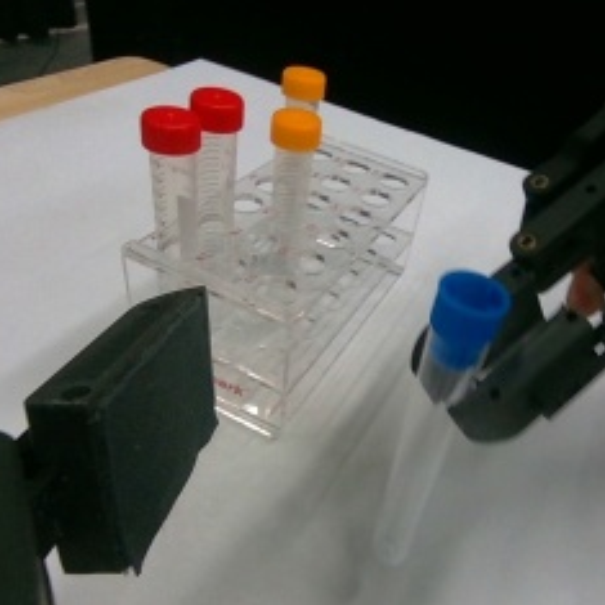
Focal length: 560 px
In image terms, the vertical direction the blue-capped tube must move to reach the cap near <171, 127> is up.
In distance from the camera, the cap near <171, 127> compared with the blue-capped tube is farther.
For the blue-capped tube to get to the cap near <171, 127>, it must be dragged across the image to the left.
